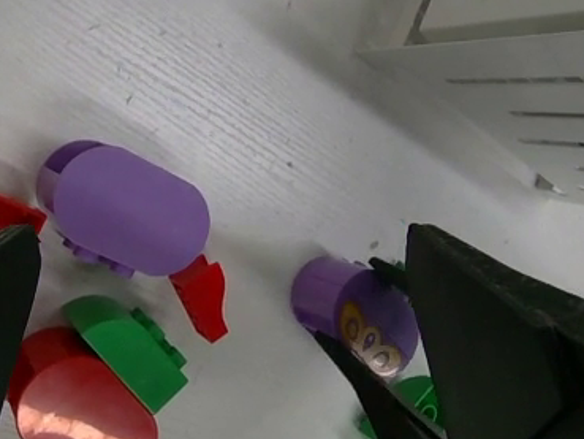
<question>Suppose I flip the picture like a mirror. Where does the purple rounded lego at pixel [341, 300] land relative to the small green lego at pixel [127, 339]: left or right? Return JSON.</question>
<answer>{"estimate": "left"}</answer>
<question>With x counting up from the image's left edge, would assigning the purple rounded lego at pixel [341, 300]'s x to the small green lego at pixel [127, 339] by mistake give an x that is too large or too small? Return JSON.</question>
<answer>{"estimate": "too large"}</answer>
